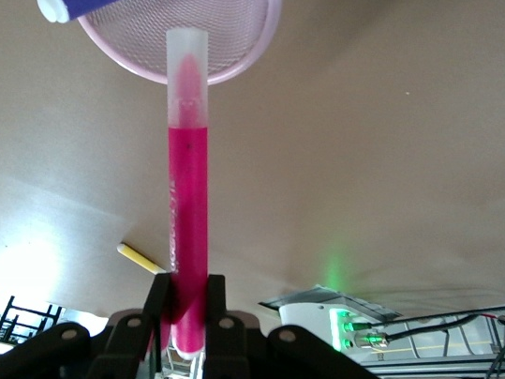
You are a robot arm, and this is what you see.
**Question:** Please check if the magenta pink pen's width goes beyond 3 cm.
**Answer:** no

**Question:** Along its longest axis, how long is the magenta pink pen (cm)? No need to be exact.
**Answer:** roughly 13 cm

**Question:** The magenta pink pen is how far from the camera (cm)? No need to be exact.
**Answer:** roughly 12 cm

